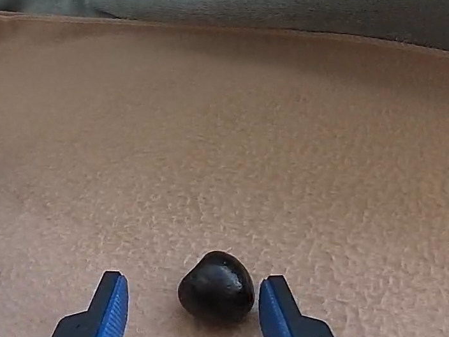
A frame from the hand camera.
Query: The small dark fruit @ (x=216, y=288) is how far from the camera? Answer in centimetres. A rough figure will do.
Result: Its depth is about 12cm.
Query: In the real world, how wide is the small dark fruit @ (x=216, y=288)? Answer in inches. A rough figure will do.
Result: Looks like 1in.
